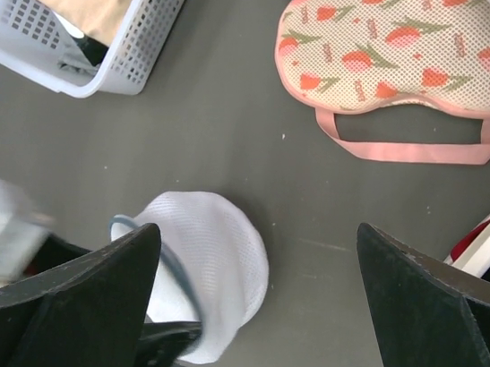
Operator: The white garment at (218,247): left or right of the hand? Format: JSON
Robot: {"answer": "left"}
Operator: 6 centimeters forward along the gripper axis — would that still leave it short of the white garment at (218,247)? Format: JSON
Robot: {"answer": true}
